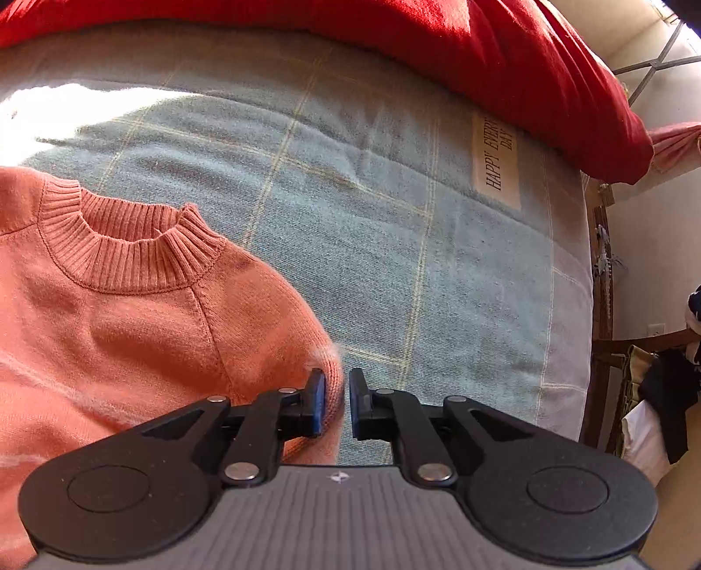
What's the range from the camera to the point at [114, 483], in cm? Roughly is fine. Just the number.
4
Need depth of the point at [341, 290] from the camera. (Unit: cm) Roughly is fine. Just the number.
27
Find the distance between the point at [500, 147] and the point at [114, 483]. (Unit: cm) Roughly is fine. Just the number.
47
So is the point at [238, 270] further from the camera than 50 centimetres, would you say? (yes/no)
no
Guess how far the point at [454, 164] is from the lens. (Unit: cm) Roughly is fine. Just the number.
33
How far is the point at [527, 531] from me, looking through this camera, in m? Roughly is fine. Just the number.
0.04
